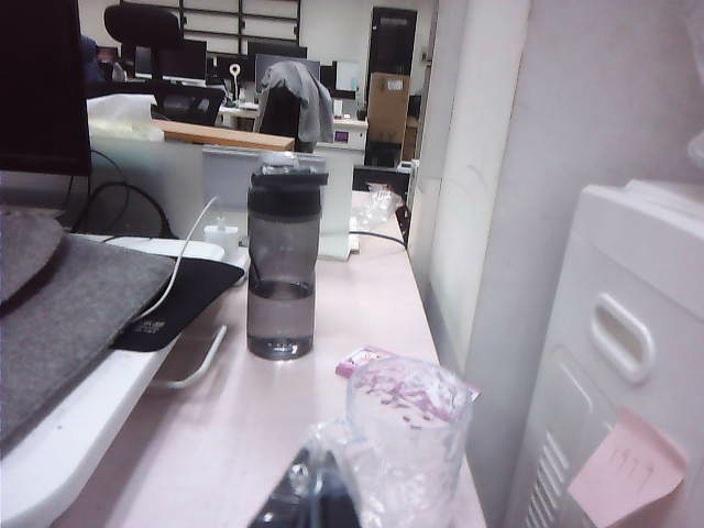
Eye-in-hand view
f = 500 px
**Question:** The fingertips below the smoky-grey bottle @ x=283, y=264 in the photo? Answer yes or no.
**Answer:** Yes.

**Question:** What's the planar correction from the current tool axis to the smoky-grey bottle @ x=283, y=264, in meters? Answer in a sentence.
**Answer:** The in-plane displacement from the gripper axis to the smoky-grey bottle @ x=283, y=264 amounts to 0.071m left and 0.156m down.

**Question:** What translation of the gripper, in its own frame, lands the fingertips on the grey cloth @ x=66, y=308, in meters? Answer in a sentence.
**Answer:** In the tool frame, the offset from the fingertips to the grey cloth @ x=66, y=308 is 0.234m left, 0.151m down and 0.275m forward.

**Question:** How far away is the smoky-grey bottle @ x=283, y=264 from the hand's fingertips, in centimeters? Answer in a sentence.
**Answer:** The separation between the fingertips and the smoky-grey bottle @ x=283, y=264 measures 39.9cm.

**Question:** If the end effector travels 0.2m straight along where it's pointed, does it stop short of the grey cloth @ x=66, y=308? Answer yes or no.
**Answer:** Yes.

